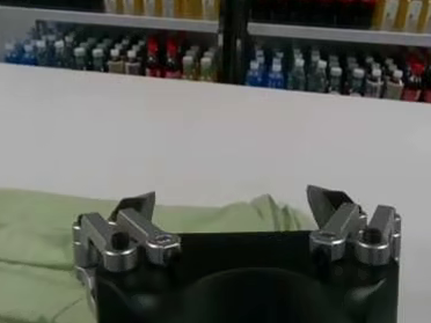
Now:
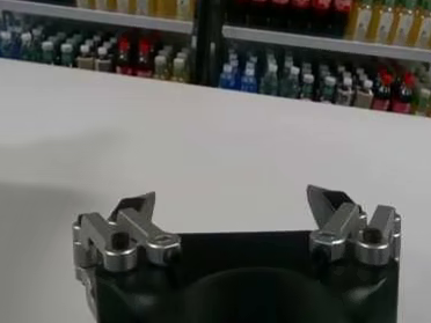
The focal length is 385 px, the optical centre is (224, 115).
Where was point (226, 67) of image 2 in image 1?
[253, 64]
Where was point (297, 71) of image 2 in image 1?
[324, 64]
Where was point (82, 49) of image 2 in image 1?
[112, 53]
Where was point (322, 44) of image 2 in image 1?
[349, 36]
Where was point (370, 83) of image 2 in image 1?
[400, 73]
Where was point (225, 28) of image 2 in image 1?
[250, 25]
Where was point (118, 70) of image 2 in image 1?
[148, 72]
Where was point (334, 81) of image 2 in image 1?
[362, 73]
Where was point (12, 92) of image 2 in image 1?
[53, 98]
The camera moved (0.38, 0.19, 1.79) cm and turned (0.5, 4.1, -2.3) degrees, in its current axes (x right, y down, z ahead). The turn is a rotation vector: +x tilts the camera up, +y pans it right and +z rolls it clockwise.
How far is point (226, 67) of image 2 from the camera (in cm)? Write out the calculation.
In image 1: (253, 64)
Lens distortion: small
Corrected for the turn = (253, 64) rotated by (-0.5, -4.1, 2.3) degrees = (227, 68)
Parallax in x = 227 - 226 = 1 px, too small to triangulate
Depth ≈ 141.3 cm
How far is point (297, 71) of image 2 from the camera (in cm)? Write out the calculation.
In image 1: (324, 64)
Lens distortion: small
Corrected for the turn = (324, 64) rotated by (-0.5, -4.1, 2.3) degrees = (297, 72)
Parallax in y = 72 - 71 = 1 px, too small to triangulate
Depth ≈ 139.5 cm
